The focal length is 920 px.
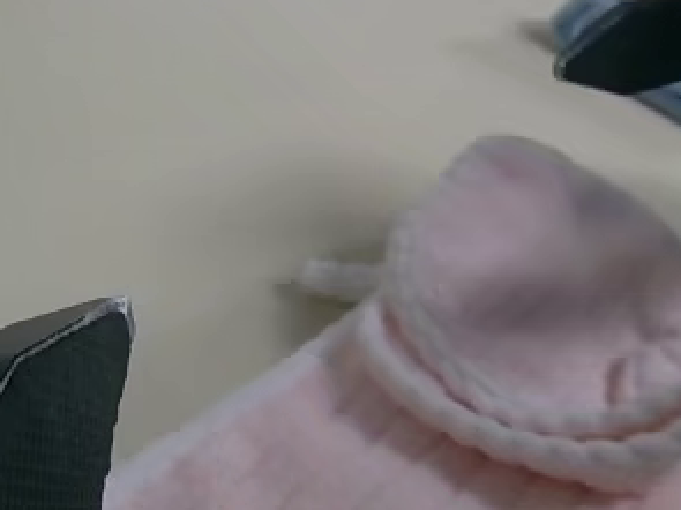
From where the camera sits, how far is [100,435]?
0.094 m

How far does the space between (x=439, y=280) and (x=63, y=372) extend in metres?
0.188

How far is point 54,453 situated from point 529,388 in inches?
7.24

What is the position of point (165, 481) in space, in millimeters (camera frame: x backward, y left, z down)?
(-205, 39, 51)

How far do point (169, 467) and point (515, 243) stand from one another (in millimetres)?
132

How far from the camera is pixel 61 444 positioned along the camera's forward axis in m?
0.082

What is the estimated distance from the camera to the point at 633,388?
255 mm

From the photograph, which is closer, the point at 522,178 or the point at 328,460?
the point at 328,460

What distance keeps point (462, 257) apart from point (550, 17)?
17.35 inches

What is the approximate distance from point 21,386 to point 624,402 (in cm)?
20.5

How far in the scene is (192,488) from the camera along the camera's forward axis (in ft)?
0.672

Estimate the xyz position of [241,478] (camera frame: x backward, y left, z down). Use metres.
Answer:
(-0.210, 0.023, 0.052)

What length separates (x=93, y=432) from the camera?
0.300 ft

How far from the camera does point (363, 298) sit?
27.5 centimetres

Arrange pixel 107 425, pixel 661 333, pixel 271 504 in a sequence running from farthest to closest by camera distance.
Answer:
pixel 661 333, pixel 271 504, pixel 107 425

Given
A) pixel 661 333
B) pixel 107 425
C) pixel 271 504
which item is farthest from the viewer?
pixel 661 333

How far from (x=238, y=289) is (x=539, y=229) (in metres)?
0.097

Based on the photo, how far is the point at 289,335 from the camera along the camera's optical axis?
0.261 meters

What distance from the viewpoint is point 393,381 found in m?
0.237

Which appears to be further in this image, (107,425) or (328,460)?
(328,460)

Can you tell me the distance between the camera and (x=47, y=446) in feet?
0.259

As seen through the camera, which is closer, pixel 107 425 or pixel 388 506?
pixel 107 425

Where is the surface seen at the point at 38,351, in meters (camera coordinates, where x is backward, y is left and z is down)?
(-0.080, 0.026, 0.009)
